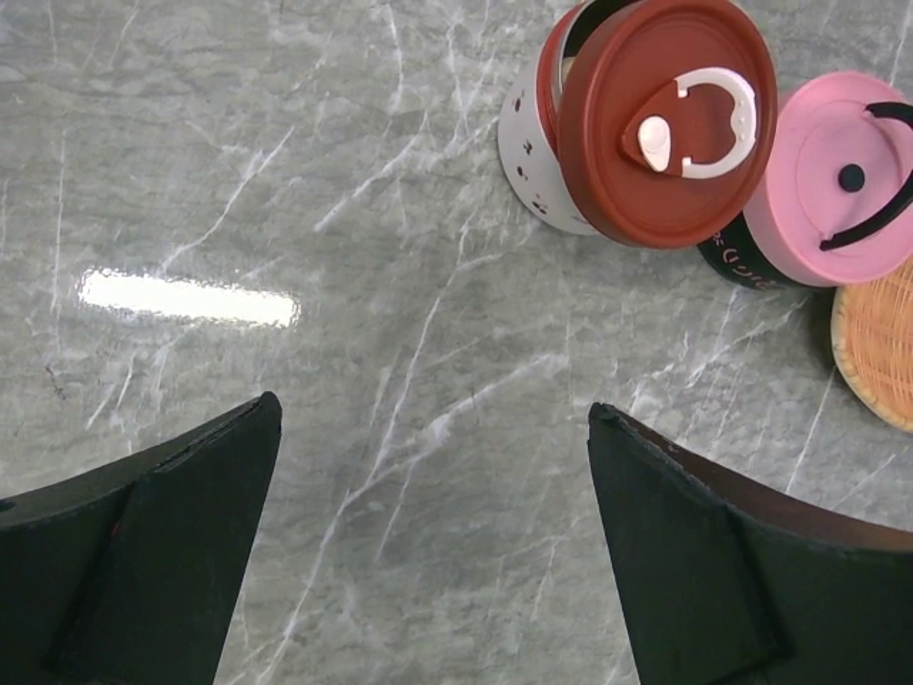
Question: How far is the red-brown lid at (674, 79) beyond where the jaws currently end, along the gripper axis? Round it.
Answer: approx. 18 cm

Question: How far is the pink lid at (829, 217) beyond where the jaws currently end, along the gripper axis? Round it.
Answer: approx. 18 cm

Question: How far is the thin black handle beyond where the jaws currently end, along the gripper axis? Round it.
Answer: approx. 22 cm

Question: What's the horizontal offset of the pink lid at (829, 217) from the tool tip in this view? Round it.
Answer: right: 22 cm

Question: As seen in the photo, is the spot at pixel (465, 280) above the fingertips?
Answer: yes

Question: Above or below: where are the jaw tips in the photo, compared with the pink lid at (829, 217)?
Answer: below

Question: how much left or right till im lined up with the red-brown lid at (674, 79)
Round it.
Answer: right: 10 cm

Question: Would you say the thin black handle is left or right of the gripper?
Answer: right

